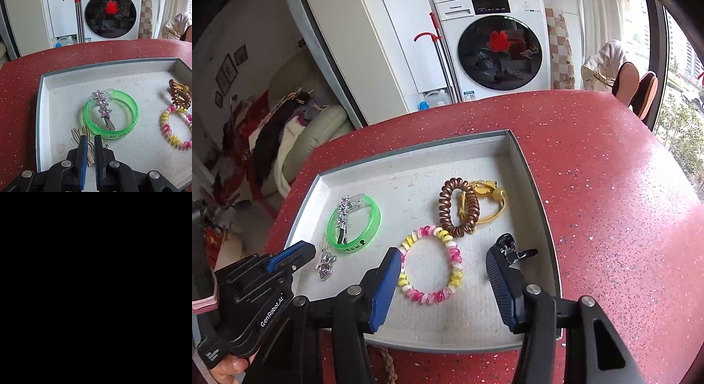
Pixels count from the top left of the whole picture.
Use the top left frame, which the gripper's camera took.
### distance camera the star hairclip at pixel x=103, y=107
Close to 164 mm.

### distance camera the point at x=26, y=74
Close to 266 mm.

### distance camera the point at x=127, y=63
Close to 224 mm.

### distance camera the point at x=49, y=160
Close to 132 mm.

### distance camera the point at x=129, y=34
Close to 1183 mm.

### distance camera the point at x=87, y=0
Close to 873 mm.

